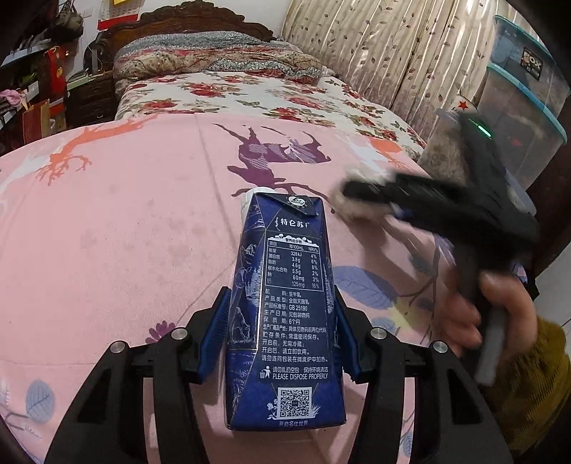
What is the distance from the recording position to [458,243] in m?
0.12

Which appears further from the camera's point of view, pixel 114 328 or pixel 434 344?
pixel 114 328

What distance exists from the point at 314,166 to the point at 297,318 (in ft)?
0.76

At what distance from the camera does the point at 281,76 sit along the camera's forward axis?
109.5 centimetres

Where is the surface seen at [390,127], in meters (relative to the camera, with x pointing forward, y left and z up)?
(0.928, -0.583, 0.588)

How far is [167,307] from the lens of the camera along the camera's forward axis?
11.2 cm

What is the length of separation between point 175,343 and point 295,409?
5.1 centimetres

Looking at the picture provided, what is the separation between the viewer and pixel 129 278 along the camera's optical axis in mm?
115

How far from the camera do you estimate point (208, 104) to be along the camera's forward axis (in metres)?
0.54

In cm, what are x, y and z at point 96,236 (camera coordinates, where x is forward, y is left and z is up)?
(12.3, 13.9, 0.3)

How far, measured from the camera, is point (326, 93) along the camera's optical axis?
1093 millimetres

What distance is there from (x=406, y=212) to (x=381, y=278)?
66 mm

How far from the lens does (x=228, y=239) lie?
15.7 centimetres

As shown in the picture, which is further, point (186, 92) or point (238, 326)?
point (186, 92)

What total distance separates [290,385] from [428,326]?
0.514 feet

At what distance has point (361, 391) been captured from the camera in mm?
108

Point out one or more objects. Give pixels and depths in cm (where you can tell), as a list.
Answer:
- dark blue milk carton [286, 303]: 8.8 cm
- pink bedsheet [125, 221]: 14.0 cm
- mustard sleeve [535, 375]
